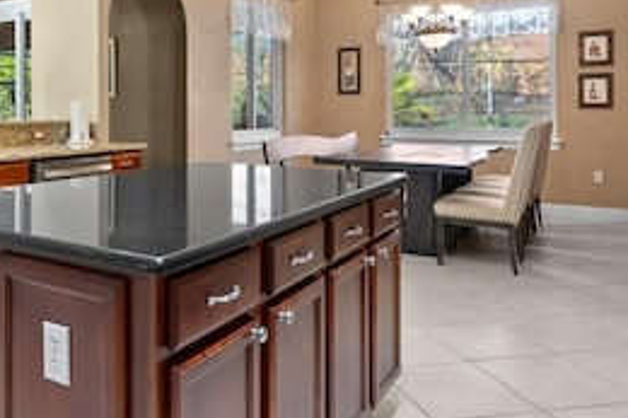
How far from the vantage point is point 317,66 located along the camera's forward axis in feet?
24.8

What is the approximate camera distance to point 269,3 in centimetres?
618

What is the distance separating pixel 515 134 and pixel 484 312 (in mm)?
3544

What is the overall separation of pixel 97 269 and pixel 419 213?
395 cm

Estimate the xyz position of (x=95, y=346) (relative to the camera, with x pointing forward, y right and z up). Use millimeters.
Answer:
(1180, -401, -245)

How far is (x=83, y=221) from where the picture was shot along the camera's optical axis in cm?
138

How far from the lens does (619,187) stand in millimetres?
6727

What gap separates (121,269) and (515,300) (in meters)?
3.29

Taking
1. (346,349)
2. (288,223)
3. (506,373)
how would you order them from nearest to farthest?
(288,223) < (346,349) < (506,373)

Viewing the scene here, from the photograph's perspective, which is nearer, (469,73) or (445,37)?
(445,37)

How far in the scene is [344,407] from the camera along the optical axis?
79.1 inches

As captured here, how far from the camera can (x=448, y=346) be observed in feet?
10.8

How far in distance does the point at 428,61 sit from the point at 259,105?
1.94 metres

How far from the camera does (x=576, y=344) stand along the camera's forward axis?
11.3 feet

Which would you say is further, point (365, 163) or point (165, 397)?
point (365, 163)

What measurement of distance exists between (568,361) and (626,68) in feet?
13.8

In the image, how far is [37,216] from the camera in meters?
1.41

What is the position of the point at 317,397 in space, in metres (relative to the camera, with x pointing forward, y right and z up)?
(1.82, -0.01, -0.47)

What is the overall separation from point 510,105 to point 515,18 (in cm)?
87

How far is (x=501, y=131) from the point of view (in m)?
7.06

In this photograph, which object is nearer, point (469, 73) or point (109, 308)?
point (109, 308)

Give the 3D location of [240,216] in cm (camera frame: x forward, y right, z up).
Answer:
(150, -18, -1)

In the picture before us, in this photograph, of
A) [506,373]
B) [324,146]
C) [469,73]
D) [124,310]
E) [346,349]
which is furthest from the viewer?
[469,73]
